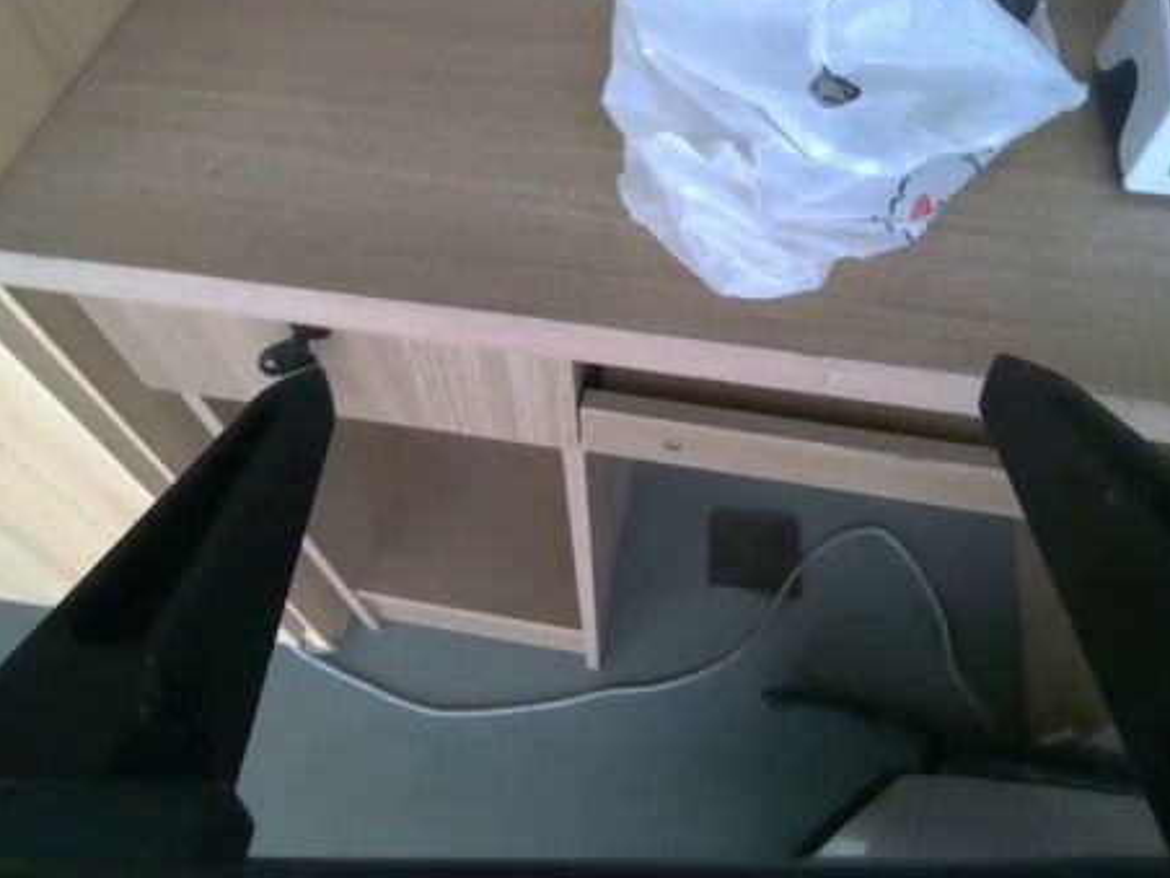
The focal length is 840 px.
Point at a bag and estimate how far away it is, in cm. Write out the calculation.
Location: (829, 76)
Edge pixels: (617, 121), (1041, 121)
Span in the image = 1041 − 617 = 424 px
True span ≈ 17.7 cm
Depth = focal length × true span / span in the image = 840 × 17.7 / 424 = 35.1 cm
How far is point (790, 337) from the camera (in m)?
0.38
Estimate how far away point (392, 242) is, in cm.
41.7
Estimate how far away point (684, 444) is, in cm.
49.6
